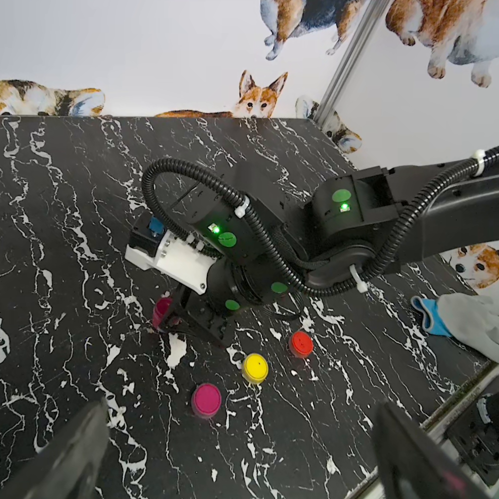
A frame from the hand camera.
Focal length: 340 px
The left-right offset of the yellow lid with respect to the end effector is 1.5 centimetres to the right.
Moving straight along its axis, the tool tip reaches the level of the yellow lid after 24.9 centimetres.
